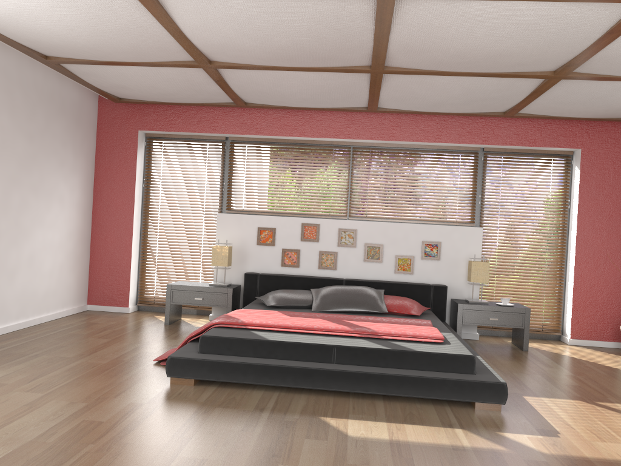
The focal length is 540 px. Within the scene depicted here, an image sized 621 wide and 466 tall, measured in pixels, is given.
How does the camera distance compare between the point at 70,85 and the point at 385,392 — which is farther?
the point at 70,85

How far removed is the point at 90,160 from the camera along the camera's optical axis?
20.0ft

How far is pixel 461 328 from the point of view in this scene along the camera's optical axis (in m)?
5.33

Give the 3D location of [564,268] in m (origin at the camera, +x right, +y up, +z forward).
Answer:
(2.80, -0.39, 5.94)

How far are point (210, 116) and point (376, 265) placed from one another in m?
2.51

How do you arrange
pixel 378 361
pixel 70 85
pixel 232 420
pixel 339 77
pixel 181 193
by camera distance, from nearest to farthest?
pixel 232 420
pixel 378 361
pixel 339 77
pixel 70 85
pixel 181 193

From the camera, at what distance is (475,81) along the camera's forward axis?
14.4 feet

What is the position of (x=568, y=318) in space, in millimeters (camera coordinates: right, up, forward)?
(2802, -925, 5840)

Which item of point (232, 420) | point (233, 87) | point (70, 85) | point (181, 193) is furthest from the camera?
point (181, 193)

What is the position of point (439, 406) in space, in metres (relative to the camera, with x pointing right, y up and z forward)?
(0.82, -1.10, 3.39)

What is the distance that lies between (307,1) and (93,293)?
4.51m

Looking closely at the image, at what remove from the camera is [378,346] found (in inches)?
143

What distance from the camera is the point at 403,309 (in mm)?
5058

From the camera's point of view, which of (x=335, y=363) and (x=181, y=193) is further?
(x=181, y=193)

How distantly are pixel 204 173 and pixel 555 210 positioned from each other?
13.2 feet

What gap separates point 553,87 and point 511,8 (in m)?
1.77

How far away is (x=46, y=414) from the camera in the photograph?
2.88 metres

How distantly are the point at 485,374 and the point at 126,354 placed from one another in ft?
8.88

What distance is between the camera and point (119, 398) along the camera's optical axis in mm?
3209

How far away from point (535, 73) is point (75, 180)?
4.64 metres

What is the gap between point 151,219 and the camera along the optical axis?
6.35 meters

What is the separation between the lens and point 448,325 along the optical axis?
213 inches

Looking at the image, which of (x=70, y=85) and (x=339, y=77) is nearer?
(x=339, y=77)
